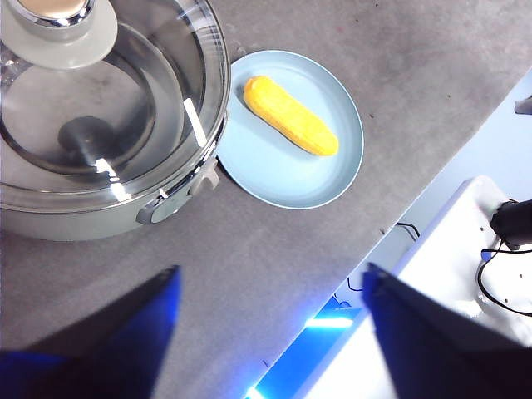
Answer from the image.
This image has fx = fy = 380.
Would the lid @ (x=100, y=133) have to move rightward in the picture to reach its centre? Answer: Yes.
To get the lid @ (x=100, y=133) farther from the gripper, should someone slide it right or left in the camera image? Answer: Left.
